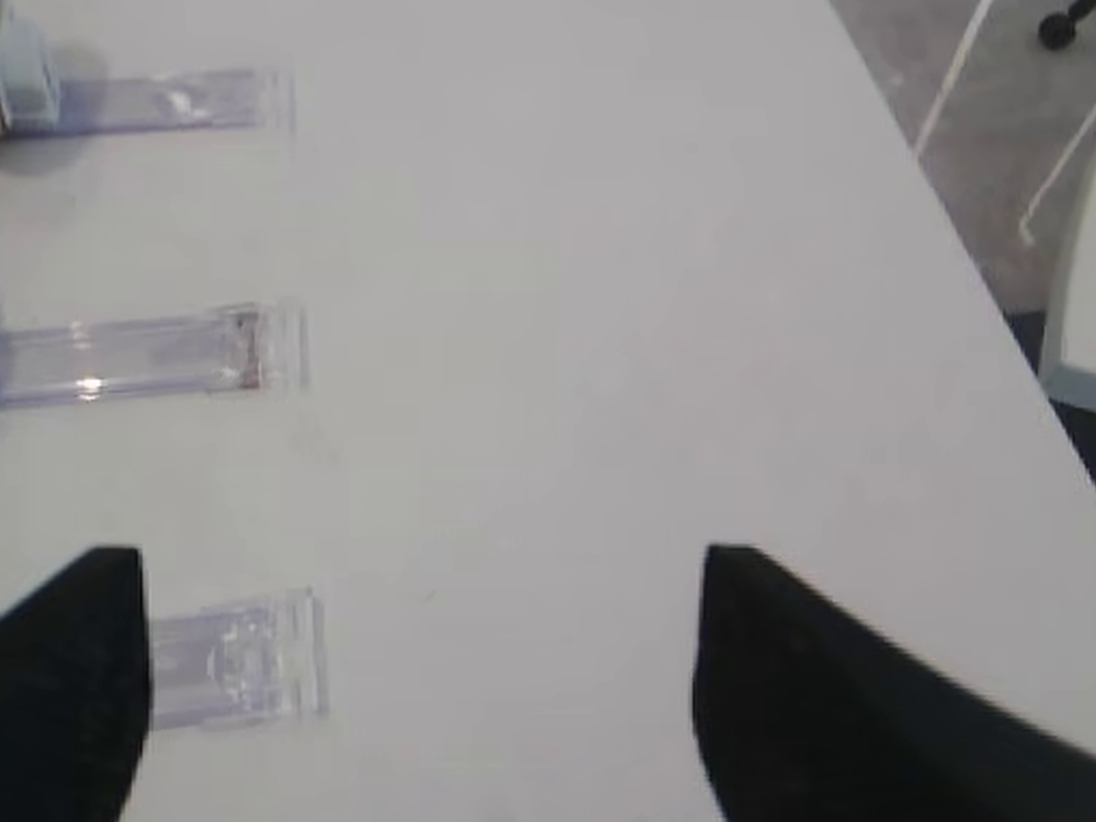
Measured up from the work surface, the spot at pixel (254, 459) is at 0.000 metres.
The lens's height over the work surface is 0.314 metres.
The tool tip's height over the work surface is 0.201 metres.
